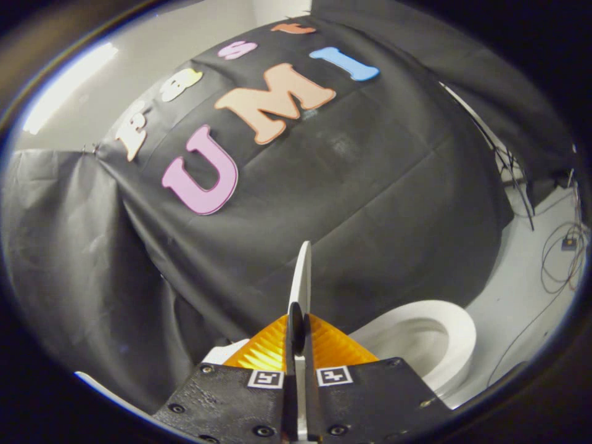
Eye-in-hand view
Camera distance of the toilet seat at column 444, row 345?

I'd say 226 mm.

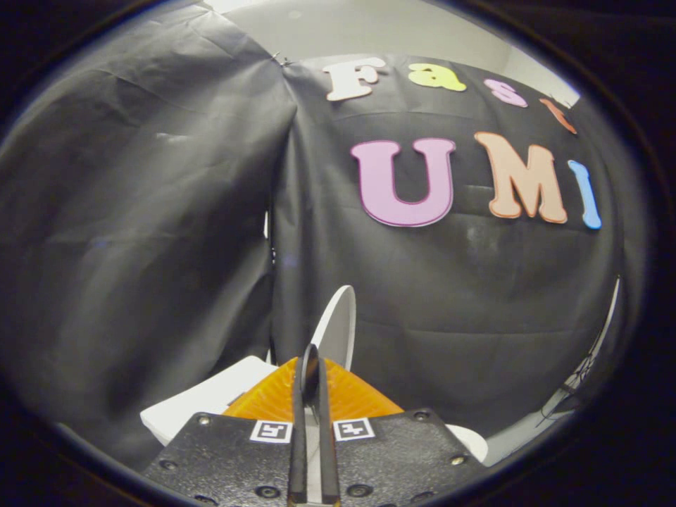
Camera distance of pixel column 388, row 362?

I'd say 523 mm.

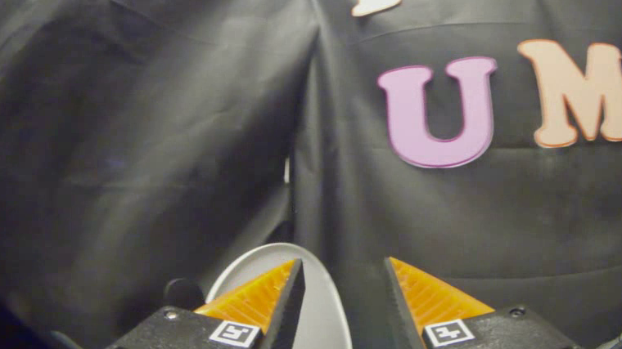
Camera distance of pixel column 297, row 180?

I'd say 643 mm.

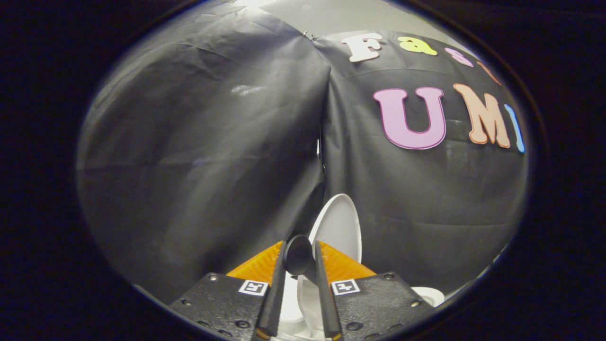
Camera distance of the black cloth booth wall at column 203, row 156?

I'd say 282 mm.

